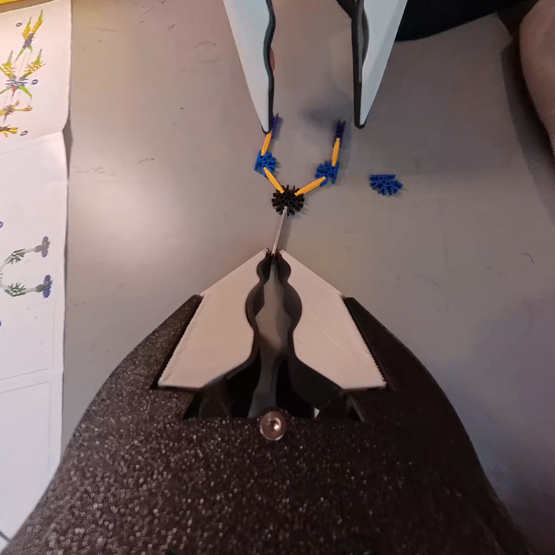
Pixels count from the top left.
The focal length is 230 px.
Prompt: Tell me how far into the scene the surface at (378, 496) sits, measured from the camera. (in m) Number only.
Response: 0.042

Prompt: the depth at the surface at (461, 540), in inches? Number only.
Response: 1.5

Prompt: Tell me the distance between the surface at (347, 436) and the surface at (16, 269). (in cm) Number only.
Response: 23.4

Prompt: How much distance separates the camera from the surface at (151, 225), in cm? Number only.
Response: 16.9

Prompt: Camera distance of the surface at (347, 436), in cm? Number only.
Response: 5.0

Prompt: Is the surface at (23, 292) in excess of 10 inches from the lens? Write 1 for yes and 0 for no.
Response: 0

